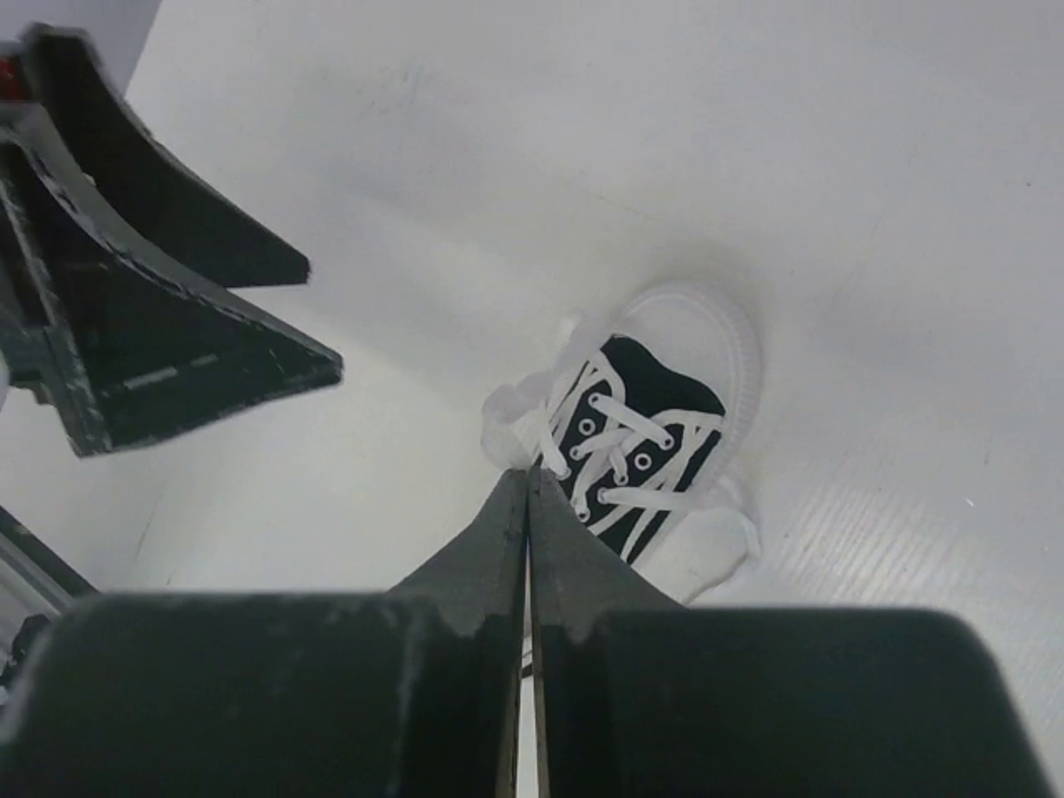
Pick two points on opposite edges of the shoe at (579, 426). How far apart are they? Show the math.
Real span ≈ 16.2 cm
Endpoints: (484, 426), (748, 426)
Span in the image = 748 - 484 = 264 px
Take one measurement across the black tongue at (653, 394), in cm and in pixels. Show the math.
Real span ≈ 2.8 cm
Endpoints: (642, 413), (669, 370)
Span in the image = sqrt((669 - 642)^2 + (413 - 370)^2) = 51 px
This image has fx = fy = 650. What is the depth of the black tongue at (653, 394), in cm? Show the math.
Depth = focal length * real span / span in the image = 650 * 2.8 / 51 = 35.7 cm
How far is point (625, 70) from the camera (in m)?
0.404
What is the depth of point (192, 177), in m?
0.255
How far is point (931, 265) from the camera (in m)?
0.347
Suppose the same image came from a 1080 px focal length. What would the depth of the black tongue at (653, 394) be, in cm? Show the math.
Depth = focal length * real span / span in the image = 1080 * 2.8 / 51 = 59.3 cm
